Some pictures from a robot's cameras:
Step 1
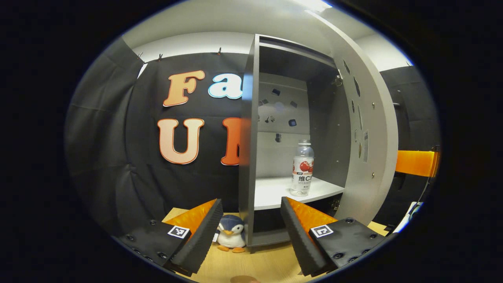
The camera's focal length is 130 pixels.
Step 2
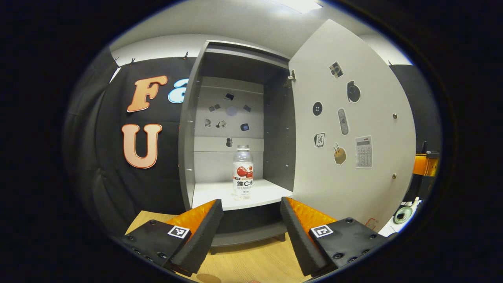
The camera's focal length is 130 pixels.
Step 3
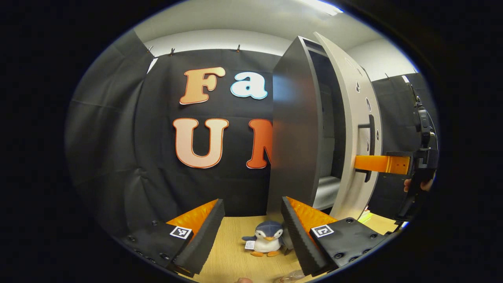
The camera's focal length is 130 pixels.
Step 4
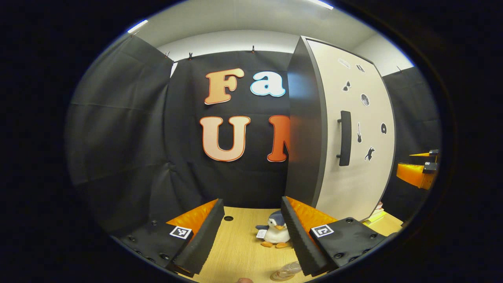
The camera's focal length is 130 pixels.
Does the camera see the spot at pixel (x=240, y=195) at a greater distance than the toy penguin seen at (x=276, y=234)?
Yes

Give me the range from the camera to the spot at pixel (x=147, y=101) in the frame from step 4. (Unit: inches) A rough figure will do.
23 inches

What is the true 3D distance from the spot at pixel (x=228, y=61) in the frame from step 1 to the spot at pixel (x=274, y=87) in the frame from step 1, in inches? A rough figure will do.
18 inches

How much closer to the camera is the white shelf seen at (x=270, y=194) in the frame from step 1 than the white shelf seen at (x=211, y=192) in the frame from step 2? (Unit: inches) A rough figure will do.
2 inches

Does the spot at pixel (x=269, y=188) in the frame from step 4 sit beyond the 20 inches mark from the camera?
Yes

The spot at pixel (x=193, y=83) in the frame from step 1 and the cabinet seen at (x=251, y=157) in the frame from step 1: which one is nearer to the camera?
The cabinet seen at (x=251, y=157) in the frame from step 1

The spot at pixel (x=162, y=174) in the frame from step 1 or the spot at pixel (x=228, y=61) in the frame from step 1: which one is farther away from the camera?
The spot at pixel (x=228, y=61) in the frame from step 1

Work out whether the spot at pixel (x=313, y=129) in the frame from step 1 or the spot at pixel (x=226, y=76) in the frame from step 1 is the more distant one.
The spot at pixel (x=226, y=76) in the frame from step 1

